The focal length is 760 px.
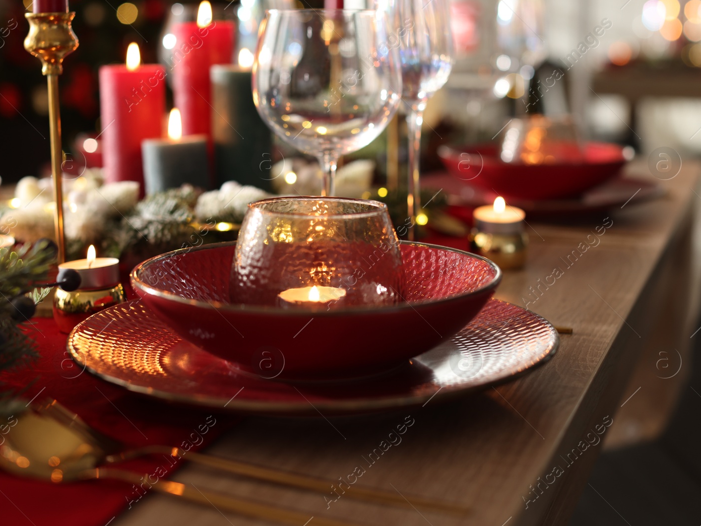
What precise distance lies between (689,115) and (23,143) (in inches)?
202

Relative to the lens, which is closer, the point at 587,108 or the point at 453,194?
the point at 453,194

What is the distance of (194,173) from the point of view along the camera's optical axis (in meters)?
0.83

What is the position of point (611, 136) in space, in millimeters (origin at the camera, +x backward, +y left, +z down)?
(-4347, -1504, -728)

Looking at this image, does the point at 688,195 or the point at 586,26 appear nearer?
the point at 688,195

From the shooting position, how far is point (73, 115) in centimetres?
231

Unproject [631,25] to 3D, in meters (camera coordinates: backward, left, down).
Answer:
(-5.77, -2.15, -1.82)

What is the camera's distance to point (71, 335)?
1.43ft

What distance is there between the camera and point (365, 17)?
64 cm

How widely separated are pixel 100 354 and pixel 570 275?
1.54 feet

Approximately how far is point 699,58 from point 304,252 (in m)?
4.76

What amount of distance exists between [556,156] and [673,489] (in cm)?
45

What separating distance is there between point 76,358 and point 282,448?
12 cm

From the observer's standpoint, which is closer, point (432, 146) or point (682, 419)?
point (682, 419)

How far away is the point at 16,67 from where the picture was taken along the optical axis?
85.3 inches

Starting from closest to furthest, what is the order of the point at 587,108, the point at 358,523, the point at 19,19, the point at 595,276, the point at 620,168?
1. the point at 358,523
2. the point at 595,276
3. the point at 620,168
4. the point at 19,19
5. the point at 587,108

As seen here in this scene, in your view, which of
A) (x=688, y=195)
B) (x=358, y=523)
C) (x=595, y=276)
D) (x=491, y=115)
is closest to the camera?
(x=358, y=523)

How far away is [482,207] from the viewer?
890mm

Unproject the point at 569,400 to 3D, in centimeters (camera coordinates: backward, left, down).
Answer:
(-43, -12, 8)

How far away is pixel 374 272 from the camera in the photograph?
424mm

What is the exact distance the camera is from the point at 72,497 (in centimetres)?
33

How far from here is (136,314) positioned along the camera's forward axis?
0.49 meters

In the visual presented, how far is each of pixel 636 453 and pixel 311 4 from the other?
1.69 metres
